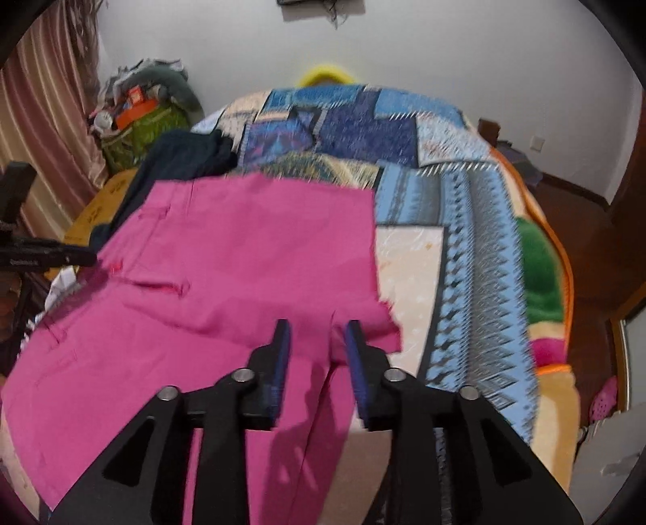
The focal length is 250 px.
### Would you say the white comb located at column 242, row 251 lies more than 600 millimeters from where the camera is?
The camera can't see the white comb from here.

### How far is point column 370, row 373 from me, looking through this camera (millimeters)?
About 83 millimeters

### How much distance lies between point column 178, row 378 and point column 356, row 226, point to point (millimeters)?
About 230 millimeters

